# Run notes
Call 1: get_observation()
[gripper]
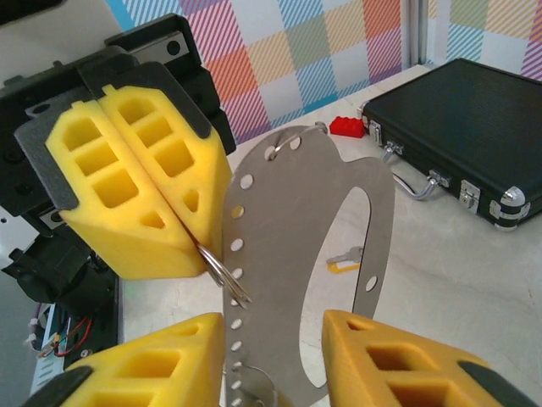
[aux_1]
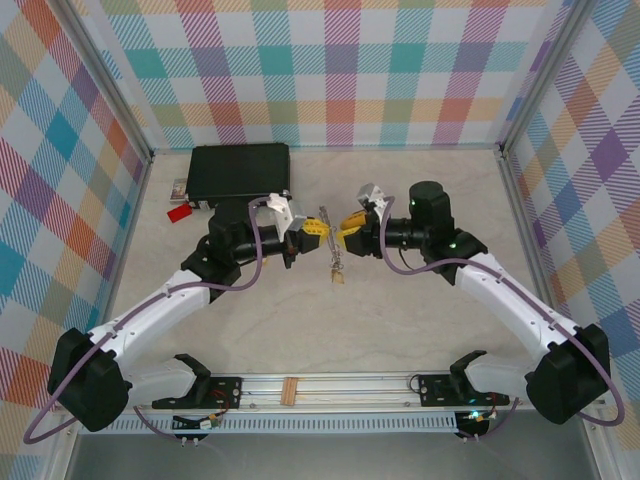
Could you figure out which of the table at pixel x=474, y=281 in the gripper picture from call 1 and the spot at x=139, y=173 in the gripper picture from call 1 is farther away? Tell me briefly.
The table at pixel x=474, y=281 in the gripper picture from call 1 sits farther back.
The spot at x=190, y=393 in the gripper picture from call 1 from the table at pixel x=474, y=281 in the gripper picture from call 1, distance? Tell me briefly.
Estimated: 39.1 centimetres.
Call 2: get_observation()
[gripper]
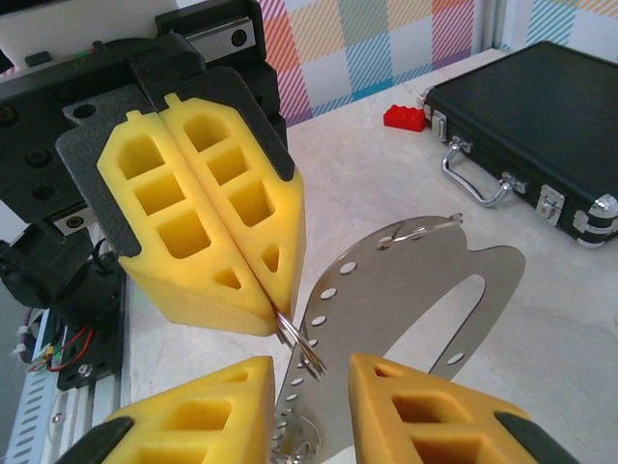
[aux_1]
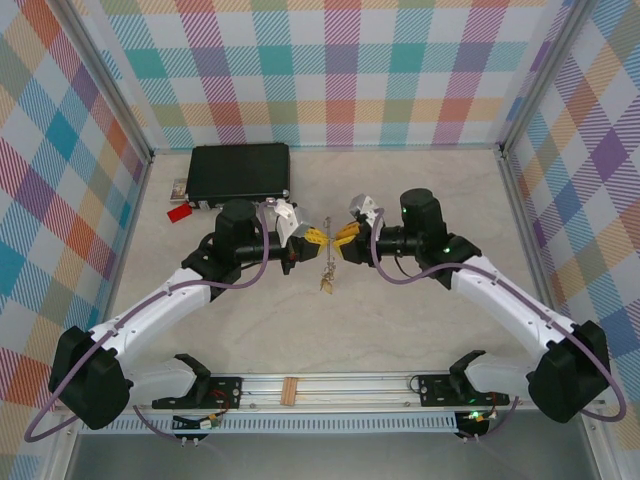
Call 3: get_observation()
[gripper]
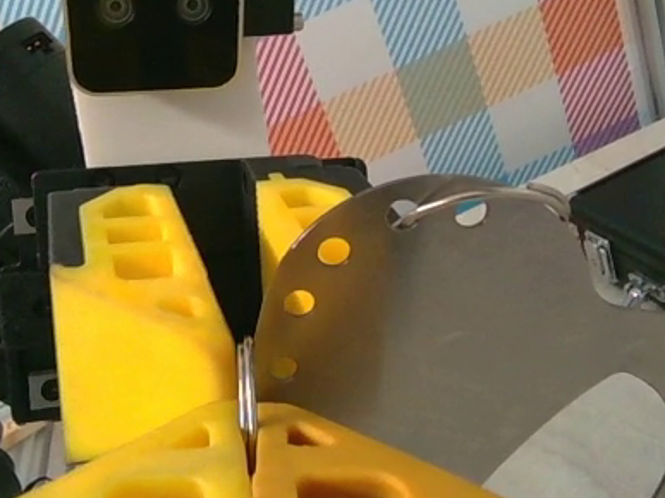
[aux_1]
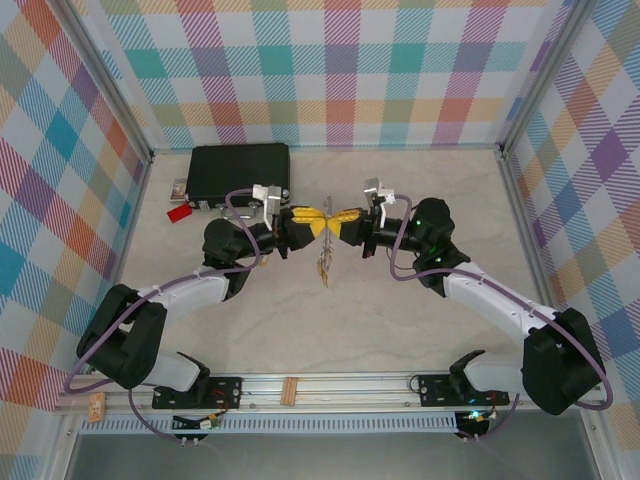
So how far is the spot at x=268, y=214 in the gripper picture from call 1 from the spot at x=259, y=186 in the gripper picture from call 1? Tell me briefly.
My estimate is 0.9 centimetres.
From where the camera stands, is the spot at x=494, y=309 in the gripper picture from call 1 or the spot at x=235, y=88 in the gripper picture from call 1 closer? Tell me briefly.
The spot at x=494, y=309 in the gripper picture from call 1, I think.
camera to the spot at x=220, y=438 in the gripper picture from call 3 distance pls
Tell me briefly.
About 8.1 centimetres from the camera.
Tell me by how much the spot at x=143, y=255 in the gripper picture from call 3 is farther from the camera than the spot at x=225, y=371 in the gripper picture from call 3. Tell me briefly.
Roughly 2.3 centimetres.
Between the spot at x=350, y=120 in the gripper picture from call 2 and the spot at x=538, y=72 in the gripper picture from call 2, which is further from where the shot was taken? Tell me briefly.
The spot at x=350, y=120 in the gripper picture from call 2 is the farther one.
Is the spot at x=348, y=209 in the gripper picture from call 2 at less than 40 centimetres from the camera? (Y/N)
N
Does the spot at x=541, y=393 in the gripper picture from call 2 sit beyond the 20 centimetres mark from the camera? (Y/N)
Y
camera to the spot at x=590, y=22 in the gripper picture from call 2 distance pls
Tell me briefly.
The depth is 55.6 centimetres.
